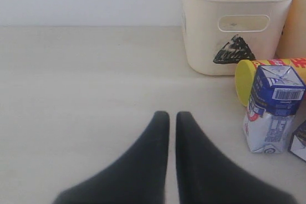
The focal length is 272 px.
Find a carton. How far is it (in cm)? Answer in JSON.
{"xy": [272, 108], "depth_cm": 30.9}
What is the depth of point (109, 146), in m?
0.363
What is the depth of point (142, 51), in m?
0.581
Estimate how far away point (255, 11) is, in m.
0.428
